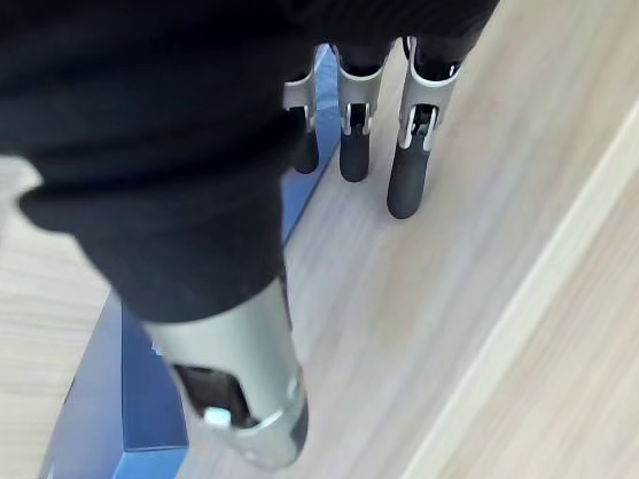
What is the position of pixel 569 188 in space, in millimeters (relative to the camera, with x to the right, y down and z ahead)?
(69, -14, 96)

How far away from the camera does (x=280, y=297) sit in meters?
0.074

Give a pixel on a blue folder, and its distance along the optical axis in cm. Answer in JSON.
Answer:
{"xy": [138, 394], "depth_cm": 22.6}

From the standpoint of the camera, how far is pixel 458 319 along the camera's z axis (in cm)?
11.1

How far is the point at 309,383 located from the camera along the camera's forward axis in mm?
157

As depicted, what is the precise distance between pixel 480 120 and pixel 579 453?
40.2 cm

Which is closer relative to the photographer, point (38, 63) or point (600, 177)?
point (38, 63)

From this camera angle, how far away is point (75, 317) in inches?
14.08

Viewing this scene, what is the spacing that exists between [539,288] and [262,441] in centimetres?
8.7

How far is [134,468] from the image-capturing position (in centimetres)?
19.5

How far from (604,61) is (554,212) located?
4.9cm

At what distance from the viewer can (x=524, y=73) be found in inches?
4.77

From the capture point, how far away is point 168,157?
0.161ft

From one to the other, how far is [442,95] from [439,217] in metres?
0.042

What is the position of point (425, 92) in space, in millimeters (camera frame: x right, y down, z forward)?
(35, -49, 117)

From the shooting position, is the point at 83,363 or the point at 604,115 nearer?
the point at 604,115

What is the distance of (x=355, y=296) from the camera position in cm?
15.5

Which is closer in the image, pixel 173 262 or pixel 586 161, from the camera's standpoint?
pixel 173 262

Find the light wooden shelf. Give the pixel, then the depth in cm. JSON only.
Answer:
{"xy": [469, 252], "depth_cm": 11.4}
